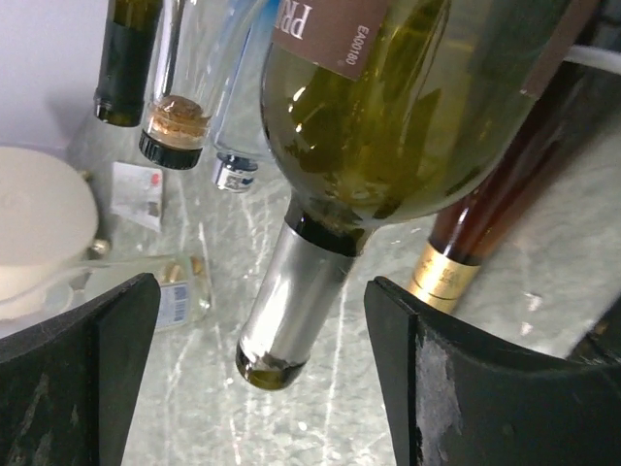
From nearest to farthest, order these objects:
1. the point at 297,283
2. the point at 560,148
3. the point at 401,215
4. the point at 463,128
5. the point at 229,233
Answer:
the point at 463,128
the point at 401,215
the point at 297,283
the point at 560,148
the point at 229,233

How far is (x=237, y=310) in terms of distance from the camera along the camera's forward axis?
1.404 ft

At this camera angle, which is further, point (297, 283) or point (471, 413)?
point (297, 283)

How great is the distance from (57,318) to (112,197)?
62.8cm

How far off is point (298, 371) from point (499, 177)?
12.5 cm

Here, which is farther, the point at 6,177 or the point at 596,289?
the point at 6,177

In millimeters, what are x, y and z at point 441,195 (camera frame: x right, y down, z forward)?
(35, -10, 115)

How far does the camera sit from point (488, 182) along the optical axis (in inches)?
7.95

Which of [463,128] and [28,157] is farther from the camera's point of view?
[28,157]

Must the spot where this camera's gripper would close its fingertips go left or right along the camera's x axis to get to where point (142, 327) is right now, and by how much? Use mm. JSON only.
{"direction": "left", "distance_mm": 34}

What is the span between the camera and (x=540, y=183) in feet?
0.638

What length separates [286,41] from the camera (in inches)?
4.11

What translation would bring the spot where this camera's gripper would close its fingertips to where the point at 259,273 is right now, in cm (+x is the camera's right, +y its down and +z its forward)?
(-3.2, 2.0, 24.9)

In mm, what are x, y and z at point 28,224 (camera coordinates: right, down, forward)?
(-422, -12, 595)

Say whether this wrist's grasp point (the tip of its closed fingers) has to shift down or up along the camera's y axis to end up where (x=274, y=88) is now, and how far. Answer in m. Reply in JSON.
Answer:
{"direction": "up", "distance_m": 0.057}

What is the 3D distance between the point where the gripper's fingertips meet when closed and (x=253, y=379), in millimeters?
40

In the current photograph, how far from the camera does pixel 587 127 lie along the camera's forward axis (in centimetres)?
17.5

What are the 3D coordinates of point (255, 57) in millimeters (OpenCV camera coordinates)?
(-36, -115, 273)

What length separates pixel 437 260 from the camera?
225 mm

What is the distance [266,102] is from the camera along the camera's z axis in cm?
11.8

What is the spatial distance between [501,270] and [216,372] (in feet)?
1.092

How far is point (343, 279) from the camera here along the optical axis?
0.143 meters

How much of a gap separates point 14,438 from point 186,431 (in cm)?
52.0

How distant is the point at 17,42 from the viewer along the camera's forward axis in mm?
518

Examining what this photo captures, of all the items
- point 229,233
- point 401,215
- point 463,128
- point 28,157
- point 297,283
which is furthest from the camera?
point 28,157

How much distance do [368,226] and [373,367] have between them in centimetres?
20.9
